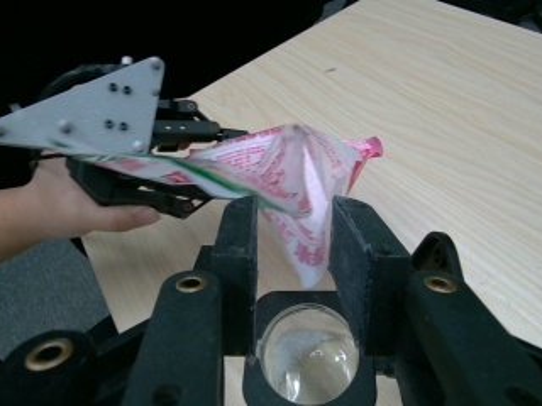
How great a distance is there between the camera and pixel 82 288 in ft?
3.630

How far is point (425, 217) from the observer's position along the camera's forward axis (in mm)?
341

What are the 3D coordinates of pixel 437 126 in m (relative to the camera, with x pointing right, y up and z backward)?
(0.183, 0.085, -0.406)

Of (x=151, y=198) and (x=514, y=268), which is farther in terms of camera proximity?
(x=514, y=268)

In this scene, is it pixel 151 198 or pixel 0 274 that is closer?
pixel 151 198

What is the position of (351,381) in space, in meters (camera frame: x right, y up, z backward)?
(0.043, -0.096, -0.198)

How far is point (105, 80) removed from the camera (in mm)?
188

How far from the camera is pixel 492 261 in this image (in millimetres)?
306

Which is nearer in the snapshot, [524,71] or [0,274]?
[524,71]

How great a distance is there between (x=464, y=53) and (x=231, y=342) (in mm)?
517

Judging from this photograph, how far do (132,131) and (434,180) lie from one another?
29.2 centimetres

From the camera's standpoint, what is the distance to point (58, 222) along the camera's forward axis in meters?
0.264

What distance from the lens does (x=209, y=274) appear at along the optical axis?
0.238 ft

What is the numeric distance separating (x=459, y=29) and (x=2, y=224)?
574 mm

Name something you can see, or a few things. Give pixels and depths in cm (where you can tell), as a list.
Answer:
- bag [278, 170]
- jar [307, 356]: 21.5 cm

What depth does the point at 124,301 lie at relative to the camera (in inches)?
13.64

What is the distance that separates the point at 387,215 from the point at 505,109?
193 mm

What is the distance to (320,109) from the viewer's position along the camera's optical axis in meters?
0.457
